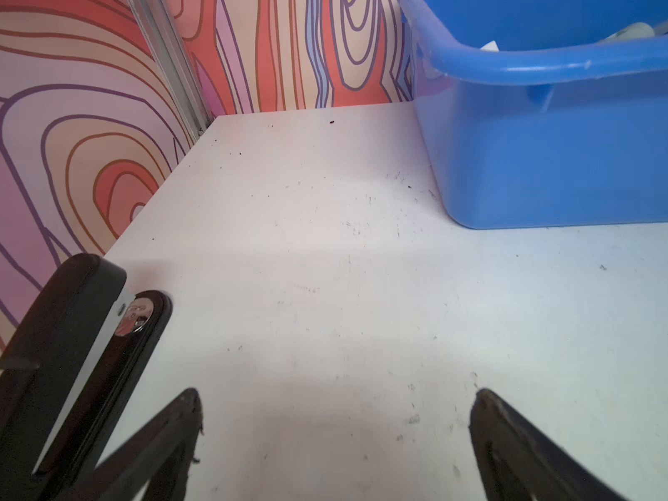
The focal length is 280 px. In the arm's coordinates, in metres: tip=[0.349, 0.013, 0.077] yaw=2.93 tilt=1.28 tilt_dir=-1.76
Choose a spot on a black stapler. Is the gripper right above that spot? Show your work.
Black stapler: pixel (84, 341)
Where the gripper would land: (348, 453)
Error right in the image ≈ -0.141 m
Error up in the image ≈ 0.044 m
Image right, in the arm's axes = (cos(yaw), sin(yaw)) = (cos(2.93), sin(2.93)) = (-0.978, 0.210)
Image up, in the arm's axes = (-sin(yaw), cos(yaw)) = (-0.210, -0.978)
Move = error right · image right + error up · image up = -0.141 · (-0.978, 0.210) + 0.044 · (-0.210, -0.978) = (0.129, -0.073) m
Target = tip + move = (0.349, 0.013) + (0.129, -0.073) = (0.478, -0.060) m
Length of the move = √(0.129² + (-0.073)²) = 0.148 m
Lined up (within 0.02 m)? 0.148 ≥ 0.02, so no
